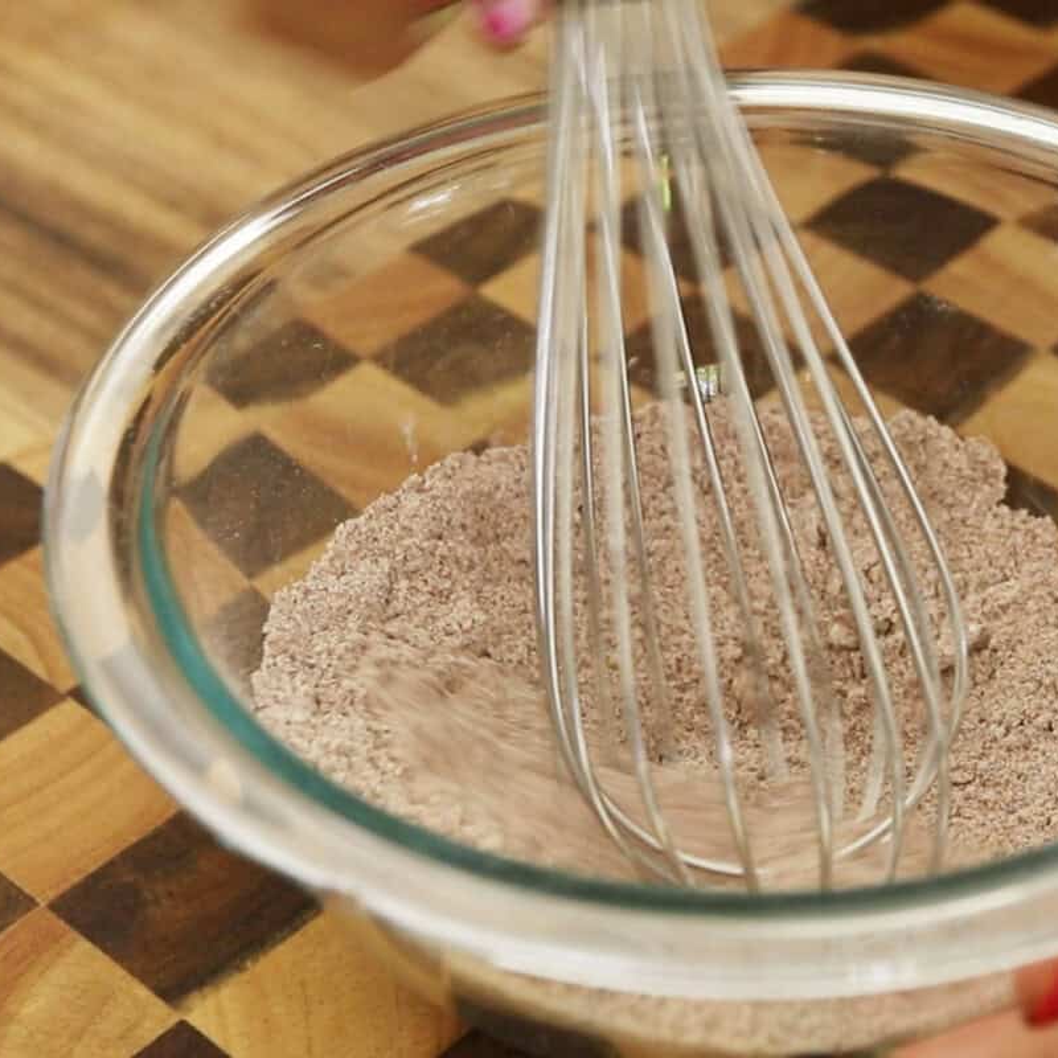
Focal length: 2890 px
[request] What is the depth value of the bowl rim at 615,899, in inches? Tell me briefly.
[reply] Looking through the camera, the bowl rim at 615,899 is about 17.3 in away.
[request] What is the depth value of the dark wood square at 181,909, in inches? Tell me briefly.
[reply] Looking through the camera, the dark wood square at 181,909 is about 21.2 in away.
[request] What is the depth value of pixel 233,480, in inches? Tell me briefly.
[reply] Looking through the camera, pixel 233,480 is about 21.7 in away.
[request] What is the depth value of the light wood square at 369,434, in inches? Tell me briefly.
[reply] Looking through the camera, the light wood square at 369,434 is about 23.0 in away.
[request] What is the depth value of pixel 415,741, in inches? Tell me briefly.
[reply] Looking through the camera, pixel 415,741 is about 20.7 in away.
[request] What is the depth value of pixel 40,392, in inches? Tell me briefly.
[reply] Looking through the camera, pixel 40,392 is about 25.5 in away.
